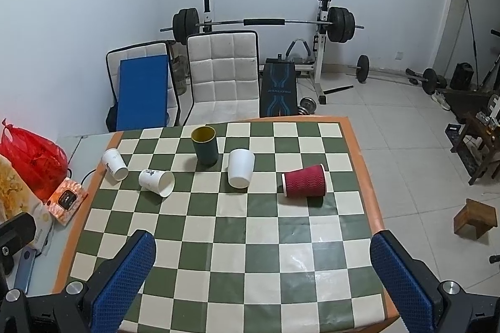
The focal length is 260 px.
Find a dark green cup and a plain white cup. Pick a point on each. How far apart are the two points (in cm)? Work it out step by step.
Dark green cup: pixel (204, 145), depth ≈ 68.9 cm
Plain white cup: pixel (241, 169), depth ≈ 66.9 cm
Difference across the image ≈ 12.0 cm
Depth difference = 68.9 − 66.9 = 2.0 cm
Distance = √(difference across the image² + depth difference²) = √(12.0² + 2.0²) = 12.2 cm
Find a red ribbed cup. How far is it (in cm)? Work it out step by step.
Pixel: (304, 181)
Edges: (283, 185), (325, 180)
Size in the image = √((325 − 283)² + (185 − 180)²) = 42 px
Real size ≈ 10.6 cm
Distance from the camera = focal length × real size ÷ size in the image = 260 × 10.6 ÷ 42 = 65.6 cm
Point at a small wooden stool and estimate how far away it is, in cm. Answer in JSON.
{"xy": [476, 216], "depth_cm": 116.1}
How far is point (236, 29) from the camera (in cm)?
208.2
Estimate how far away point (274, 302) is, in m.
0.489
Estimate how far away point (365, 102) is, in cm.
226.0
